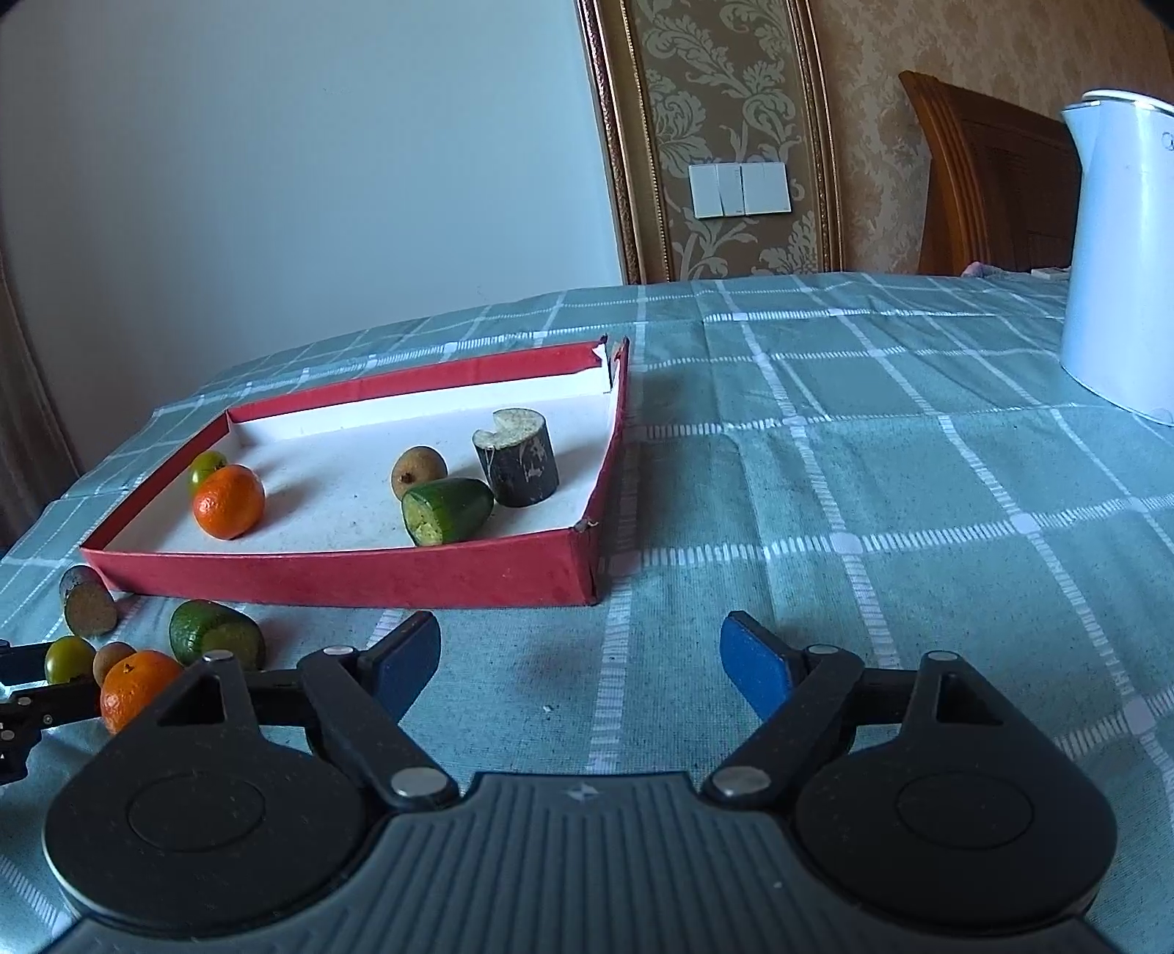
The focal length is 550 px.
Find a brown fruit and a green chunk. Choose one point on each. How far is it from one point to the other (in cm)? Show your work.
Brown fruit: at (417, 465), depth ≈ 25.8 cm
Green chunk: at (450, 508), depth ≈ 22.2 cm
Difference across the image ≈ 3.2 cm
Depth difference = 25.8 - 22.2 = 3.6 cm
Total distance = sqrt(difference across the image^2 + depth difference^2) = sqrt(3.2^2 + 3.6^2) = 4.8 cm
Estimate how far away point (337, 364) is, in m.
0.531
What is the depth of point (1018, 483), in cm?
20.4
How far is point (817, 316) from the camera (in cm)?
43.5
